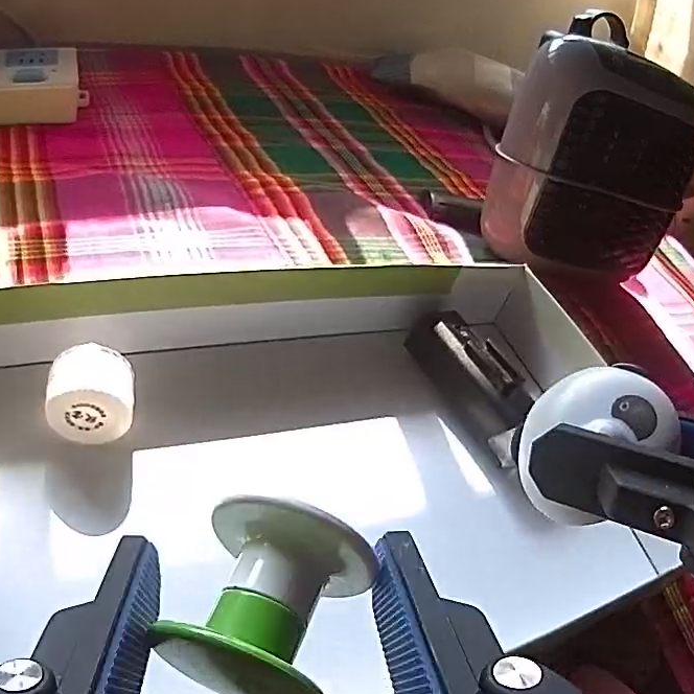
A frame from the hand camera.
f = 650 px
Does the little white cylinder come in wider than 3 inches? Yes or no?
No
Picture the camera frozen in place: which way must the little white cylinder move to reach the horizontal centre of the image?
right
